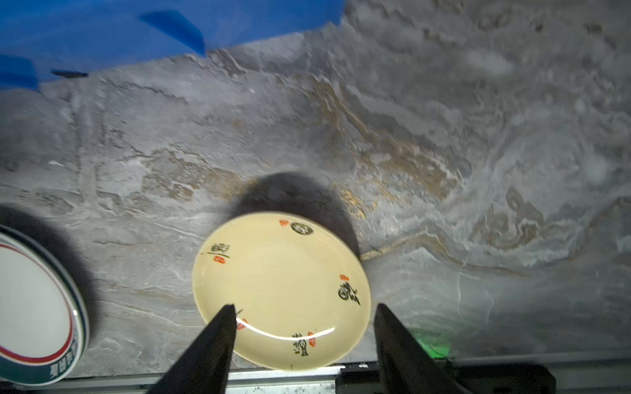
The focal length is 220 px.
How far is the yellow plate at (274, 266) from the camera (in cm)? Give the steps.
Real size ≈ 15.3 cm
Opposite edges: (220, 226), (345, 354)
Apparent size = √((345 - 220)² + (354 - 226)²) = 179 px
Depth = focal length · real size / apparent size = 220 · 15.3 / 179 = 18.8 cm
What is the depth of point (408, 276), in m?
0.20
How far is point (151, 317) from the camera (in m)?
0.24
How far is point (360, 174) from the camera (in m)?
0.18
